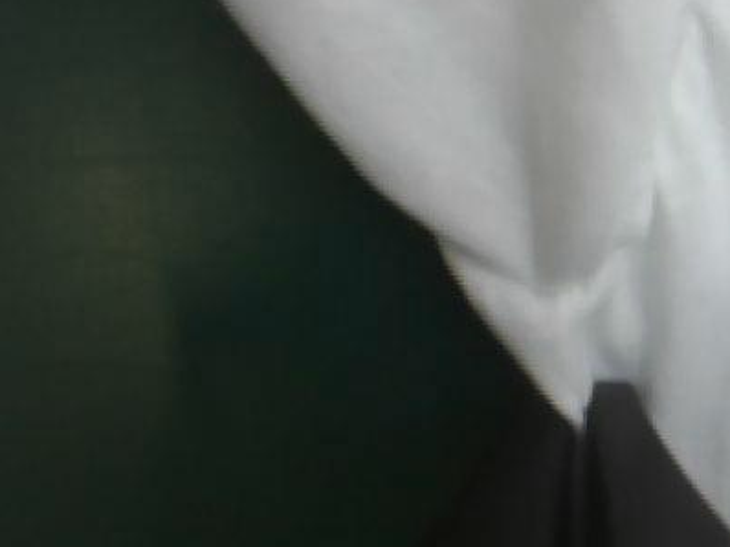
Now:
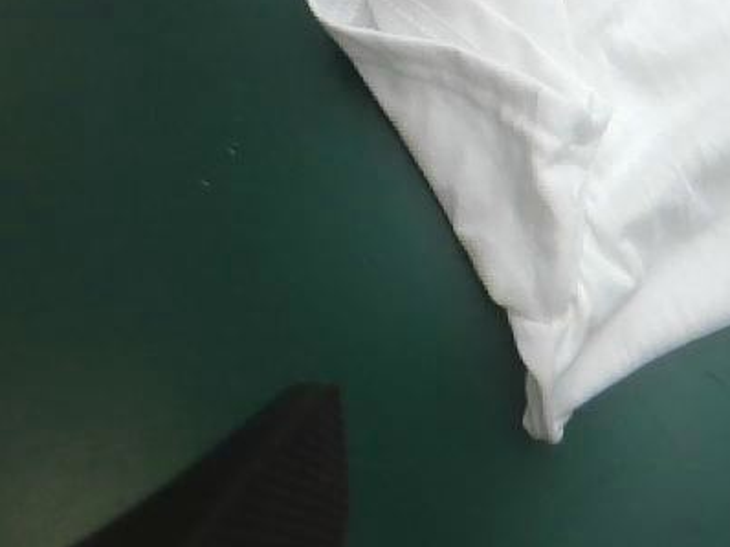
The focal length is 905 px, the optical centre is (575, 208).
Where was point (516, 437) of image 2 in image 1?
out of view
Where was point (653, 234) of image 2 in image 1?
out of view
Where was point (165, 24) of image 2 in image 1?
out of view
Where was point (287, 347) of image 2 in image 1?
out of view
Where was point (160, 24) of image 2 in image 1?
out of view
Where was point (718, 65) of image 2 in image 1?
out of view
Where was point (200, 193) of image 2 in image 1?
out of view
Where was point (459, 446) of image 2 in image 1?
out of view
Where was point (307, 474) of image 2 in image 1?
on the gripper
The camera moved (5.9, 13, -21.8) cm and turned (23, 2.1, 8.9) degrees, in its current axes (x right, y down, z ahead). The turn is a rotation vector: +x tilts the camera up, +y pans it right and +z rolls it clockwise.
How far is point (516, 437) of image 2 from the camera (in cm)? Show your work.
In image 1: out of view, so can't triangulate
Depth by eye ≈ 30.0 cm
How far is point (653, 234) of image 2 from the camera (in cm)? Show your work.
In image 1: out of view, so can't triangulate
Depth by eye ≈ 30.6 cm
